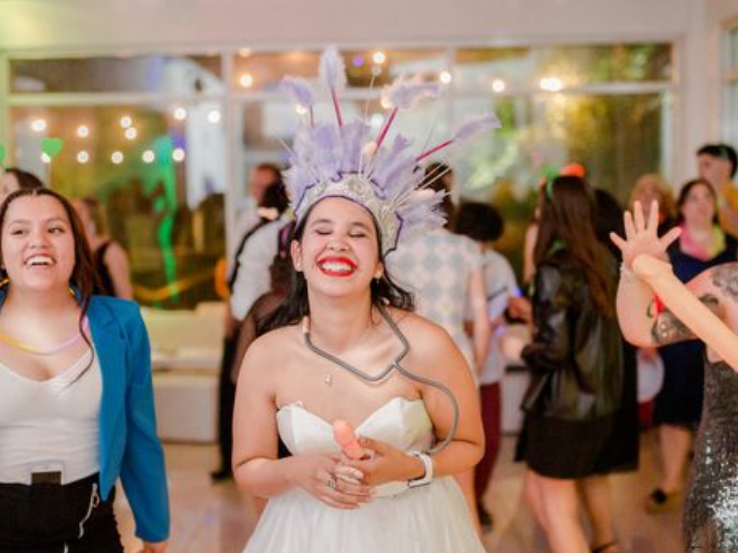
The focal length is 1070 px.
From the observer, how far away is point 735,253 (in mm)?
5456

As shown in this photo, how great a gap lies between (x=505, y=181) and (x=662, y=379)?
3.11 metres

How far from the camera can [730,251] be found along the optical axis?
5.43m

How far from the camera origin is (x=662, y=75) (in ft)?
26.8

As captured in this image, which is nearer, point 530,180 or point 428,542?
point 428,542

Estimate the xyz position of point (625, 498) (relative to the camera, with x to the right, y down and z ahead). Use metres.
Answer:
(1.33, 1.15, 5.57)

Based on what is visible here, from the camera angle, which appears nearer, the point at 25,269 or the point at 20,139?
the point at 25,269

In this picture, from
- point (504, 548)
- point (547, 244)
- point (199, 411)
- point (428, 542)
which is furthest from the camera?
point (199, 411)

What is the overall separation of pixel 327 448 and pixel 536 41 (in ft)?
21.0

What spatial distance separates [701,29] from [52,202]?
6.49m

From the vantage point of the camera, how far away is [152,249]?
27.5 feet

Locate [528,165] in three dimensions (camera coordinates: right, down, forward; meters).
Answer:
(1.22, -0.85, 8.22)

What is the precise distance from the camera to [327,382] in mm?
2214

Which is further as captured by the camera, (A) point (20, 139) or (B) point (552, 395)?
(A) point (20, 139)

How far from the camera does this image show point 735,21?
24.1 ft

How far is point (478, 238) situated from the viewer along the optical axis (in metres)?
4.89

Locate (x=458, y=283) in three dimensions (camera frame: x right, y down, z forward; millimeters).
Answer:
(344, 28, 4106)

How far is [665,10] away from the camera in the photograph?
795cm

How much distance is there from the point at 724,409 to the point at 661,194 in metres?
3.48

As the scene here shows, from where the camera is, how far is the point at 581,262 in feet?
12.4

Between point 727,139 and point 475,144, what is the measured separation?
182cm

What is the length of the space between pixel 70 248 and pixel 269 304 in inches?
42.7

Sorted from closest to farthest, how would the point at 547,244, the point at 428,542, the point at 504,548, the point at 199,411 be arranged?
the point at 428,542 → the point at 547,244 → the point at 504,548 → the point at 199,411
